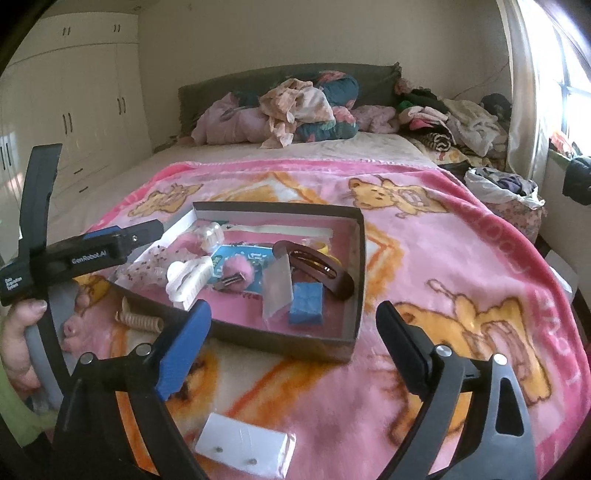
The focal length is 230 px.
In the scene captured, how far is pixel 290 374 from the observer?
0.548 ft

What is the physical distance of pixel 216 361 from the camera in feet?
0.582

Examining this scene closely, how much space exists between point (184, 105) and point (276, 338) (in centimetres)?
252.1

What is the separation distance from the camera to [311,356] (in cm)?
17.1

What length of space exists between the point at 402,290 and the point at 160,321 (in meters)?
0.267

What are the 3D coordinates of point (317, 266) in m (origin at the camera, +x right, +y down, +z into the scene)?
(0.027, 0.026, 0.246)

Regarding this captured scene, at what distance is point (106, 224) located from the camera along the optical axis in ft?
1.452

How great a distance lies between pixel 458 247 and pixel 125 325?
18.46 inches

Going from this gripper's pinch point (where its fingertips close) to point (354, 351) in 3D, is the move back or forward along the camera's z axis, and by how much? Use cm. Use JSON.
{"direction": "forward", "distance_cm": 4.8}

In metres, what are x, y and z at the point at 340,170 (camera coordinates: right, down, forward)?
(0.132, -0.203, 0.605)

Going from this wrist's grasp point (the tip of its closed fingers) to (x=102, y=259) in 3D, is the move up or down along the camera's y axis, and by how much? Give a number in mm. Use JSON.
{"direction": "up", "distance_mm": 25}

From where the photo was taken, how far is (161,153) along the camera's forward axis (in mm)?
1457

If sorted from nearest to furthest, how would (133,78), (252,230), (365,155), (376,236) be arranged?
1. (376,236)
2. (252,230)
3. (365,155)
4. (133,78)

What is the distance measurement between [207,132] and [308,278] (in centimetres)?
152.4

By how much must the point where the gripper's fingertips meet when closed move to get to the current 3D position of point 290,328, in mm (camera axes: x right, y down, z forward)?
(-4, 45, 77)

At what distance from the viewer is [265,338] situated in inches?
6.62

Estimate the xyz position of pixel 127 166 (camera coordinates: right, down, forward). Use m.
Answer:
(-1.983, -0.909, 2.060)

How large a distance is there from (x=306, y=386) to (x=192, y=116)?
8.101 ft

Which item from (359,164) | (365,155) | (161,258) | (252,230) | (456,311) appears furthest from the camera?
(365,155)

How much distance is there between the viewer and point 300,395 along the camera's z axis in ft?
0.492

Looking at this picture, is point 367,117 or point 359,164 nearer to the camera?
point 359,164

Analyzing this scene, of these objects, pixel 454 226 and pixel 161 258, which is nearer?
pixel 161 258

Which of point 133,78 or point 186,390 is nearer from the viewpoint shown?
point 186,390

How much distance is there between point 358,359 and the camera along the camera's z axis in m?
0.169

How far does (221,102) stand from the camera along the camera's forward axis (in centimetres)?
164.3

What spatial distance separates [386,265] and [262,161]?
0.548m

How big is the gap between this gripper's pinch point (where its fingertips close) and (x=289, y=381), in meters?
0.084
